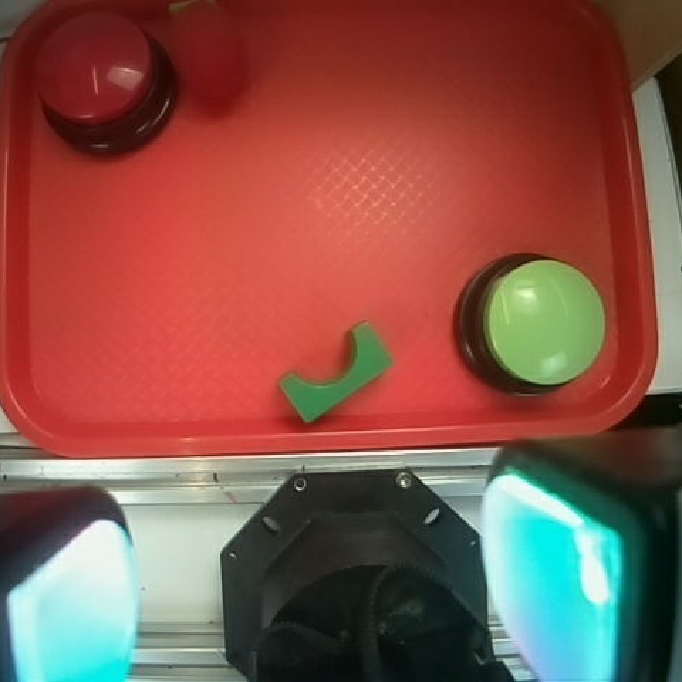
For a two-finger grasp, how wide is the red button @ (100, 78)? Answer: Approximately 8.5 cm
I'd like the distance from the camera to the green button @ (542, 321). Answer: Approximately 26.2 cm
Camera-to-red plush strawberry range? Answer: Approximately 26.7 cm
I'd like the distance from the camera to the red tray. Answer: Approximately 29.6 cm
